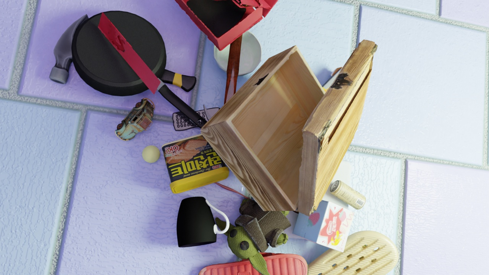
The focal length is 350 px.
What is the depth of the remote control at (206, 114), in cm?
84.2
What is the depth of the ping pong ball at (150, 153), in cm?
79.9
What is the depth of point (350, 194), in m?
0.82
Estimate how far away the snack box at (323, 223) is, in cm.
78.0
